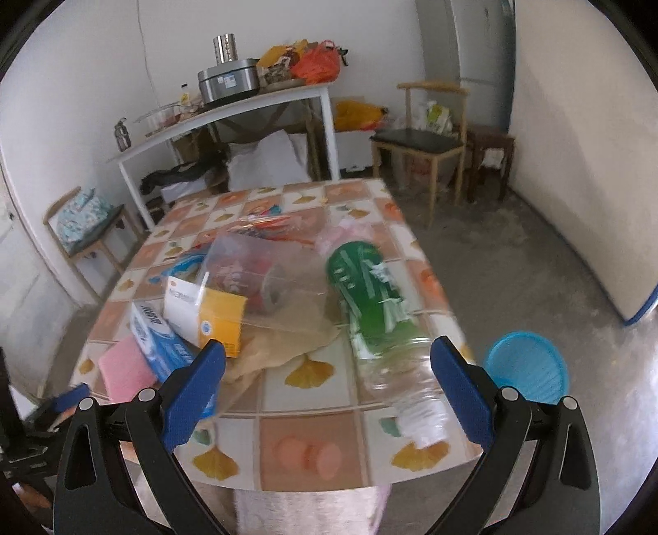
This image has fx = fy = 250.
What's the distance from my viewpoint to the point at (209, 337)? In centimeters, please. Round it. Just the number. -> 24
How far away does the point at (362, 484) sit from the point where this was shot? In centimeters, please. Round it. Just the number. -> 16
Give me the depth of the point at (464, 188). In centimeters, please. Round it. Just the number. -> 140
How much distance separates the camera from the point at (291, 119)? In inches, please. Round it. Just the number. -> 74
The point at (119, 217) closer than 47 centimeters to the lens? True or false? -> False
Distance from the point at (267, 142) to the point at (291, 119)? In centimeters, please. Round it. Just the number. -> 70
